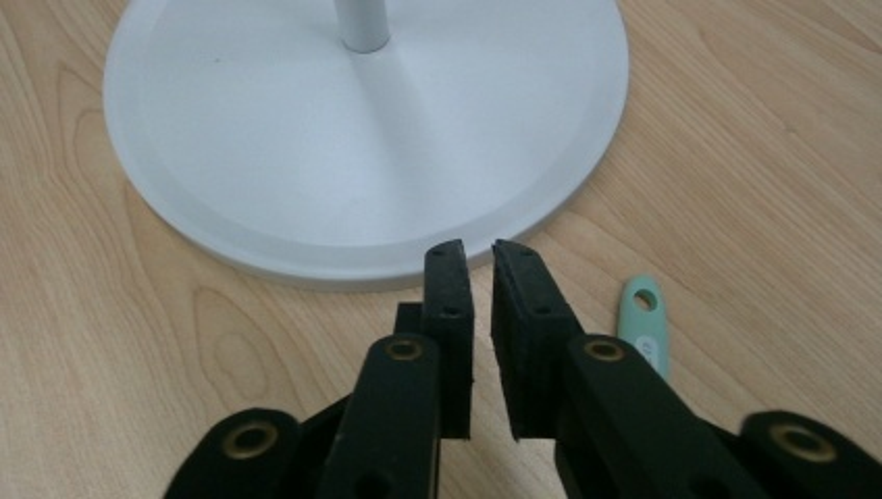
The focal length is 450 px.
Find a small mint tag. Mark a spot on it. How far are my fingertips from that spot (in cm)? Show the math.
Where the fingertips would meet: at (475, 275), depth ≈ 11.2 cm
Small mint tag: at (645, 317), depth ≈ 14.3 cm
Ahead = object depth - fingertip depth = 14.3 - 11.2 = 3.1 cm
Right of the fingertips ≈ 5.7 cm
Down from the fingertips ≈ 1.5 cm
Distance = sqrt(ahead^2 + right^2 + down^2) = sqrt(3.1^2 + 5.7^2 + 1.5^2) = 6.7 cm
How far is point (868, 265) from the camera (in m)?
0.154
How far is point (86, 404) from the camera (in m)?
0.139
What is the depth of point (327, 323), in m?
0.149
